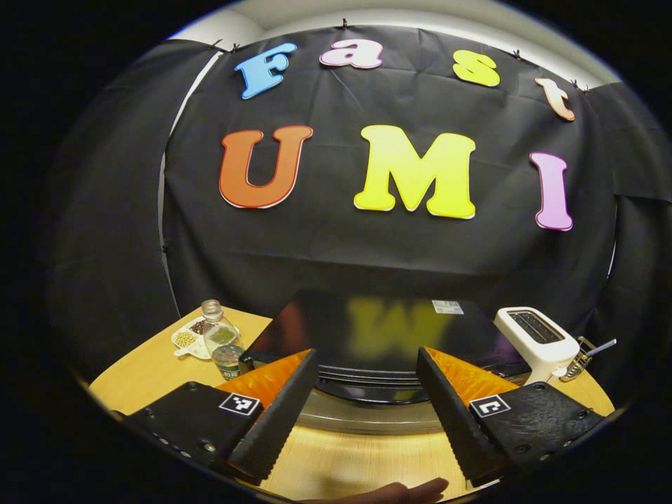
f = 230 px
**Given the point at [295, 159] and the point at [195, 307], return the one farther from the camera. Answer in JSON.**
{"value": "point at [195, 307]"}

**Relative to the camera, is the point at [343, 197] farther off than the point at [489, 360]? Answer in JSON.**
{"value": true}

**how far away is the point at [313, 346] from the camera in this shot
In cm, please. Answer in JSON.**
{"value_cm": 20.7}

**Estimate the camera's range to the point at [417, 220]. In cm, please. Answer in JSON.**
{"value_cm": 54.6}

**Kindly provide the distance between the point at [533, 187] and the point at [417, 220]. In cm, please. Answer in JSON.**
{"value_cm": 40.3}

**What's the distance from my viewpoint to the point at [533, 187] (cm)? Answer in JSON.**
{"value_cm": 44.2}

**what is distance between the point at [489, 360] and the point at [195, 307]
In cm, please. Answer in JSON.**
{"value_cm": 90.1}

